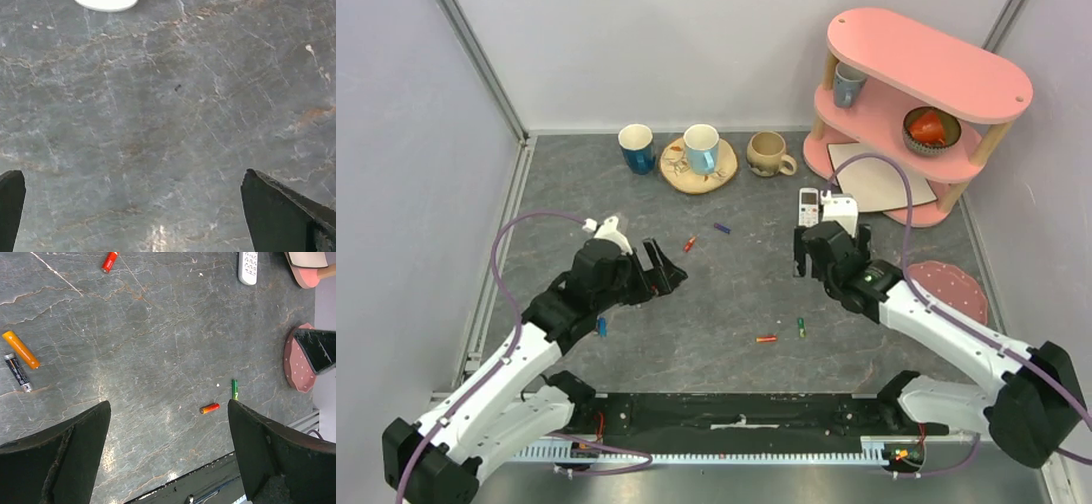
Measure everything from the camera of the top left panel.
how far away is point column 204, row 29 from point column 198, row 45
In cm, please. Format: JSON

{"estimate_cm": 1.3}

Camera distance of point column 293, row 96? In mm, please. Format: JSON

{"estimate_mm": 297}

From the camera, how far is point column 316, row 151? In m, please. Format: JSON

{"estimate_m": 0.296}

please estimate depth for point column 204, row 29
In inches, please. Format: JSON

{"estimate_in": 11.4}

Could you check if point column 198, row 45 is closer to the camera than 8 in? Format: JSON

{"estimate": false}

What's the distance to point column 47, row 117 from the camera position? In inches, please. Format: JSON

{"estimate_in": 10.5}

